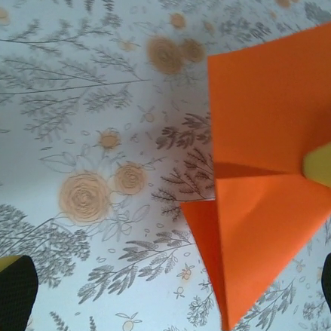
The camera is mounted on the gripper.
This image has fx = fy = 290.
[INFO] depth at the paper at (268, 183): 0.19 m
[INFO] lateral move to align with the paper at (268, 183): 0.06 m right
